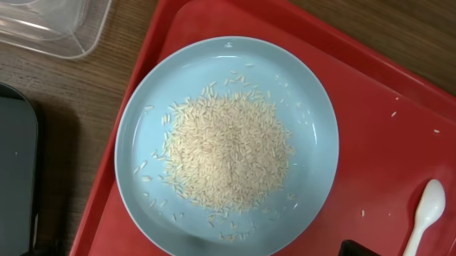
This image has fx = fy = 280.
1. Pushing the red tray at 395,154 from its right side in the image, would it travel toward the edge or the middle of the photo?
the middle
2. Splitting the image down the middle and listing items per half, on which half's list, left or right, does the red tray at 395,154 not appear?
left
